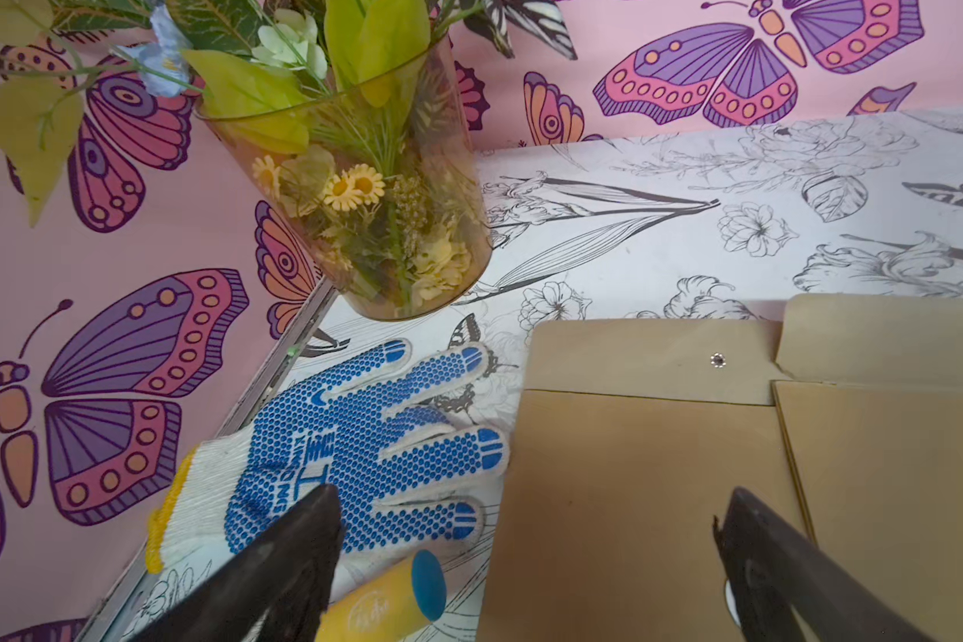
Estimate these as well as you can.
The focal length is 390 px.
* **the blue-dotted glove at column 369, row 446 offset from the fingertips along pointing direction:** 4.3 inches.
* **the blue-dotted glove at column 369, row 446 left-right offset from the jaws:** Left 4.0 inches.
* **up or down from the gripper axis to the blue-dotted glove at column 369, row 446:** Down.
